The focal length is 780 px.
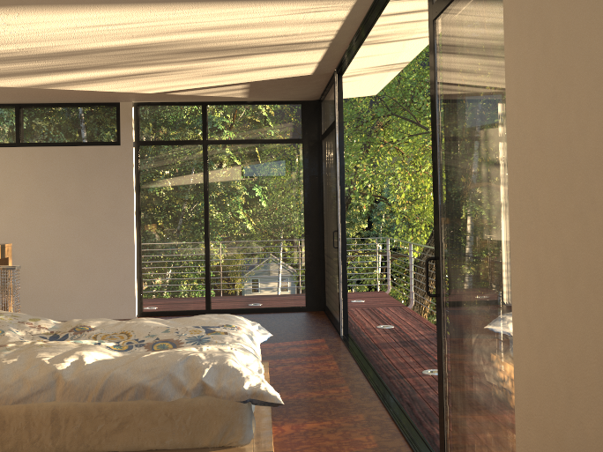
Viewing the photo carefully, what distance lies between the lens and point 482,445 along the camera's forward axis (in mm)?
2678

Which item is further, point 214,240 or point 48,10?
point 214,240

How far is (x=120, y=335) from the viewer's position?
4.11 meters

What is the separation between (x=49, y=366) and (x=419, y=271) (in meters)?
9.44

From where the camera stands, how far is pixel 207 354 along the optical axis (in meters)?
3.33

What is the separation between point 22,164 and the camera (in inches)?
350

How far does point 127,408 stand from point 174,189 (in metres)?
6.12

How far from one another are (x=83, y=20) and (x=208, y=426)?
2233 mm

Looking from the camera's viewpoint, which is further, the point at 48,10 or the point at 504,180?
the point at 48,10

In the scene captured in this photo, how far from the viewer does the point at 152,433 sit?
3.15 m

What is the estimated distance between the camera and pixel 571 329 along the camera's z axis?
1785mm

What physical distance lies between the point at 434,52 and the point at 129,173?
6308 mm

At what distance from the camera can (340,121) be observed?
7.37 meters

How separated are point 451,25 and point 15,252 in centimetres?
718

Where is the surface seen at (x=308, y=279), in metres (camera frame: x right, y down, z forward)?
(0.08, 0.63, 9.21)

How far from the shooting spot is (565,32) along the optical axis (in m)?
1.75

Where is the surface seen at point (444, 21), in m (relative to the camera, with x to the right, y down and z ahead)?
(0.56, -0.80, 3.01)

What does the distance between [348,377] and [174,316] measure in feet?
12.8

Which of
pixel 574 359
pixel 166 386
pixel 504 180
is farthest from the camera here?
pixel 166 386

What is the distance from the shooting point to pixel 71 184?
29.3 ft

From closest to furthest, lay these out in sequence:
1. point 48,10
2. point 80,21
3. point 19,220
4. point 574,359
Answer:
point 574,359
point 48,10
point 80,21
point 19,220

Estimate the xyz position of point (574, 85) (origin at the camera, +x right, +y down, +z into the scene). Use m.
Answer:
(0.61, -0.31, 1.72)

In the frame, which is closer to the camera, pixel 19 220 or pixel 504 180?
pixel 504 180
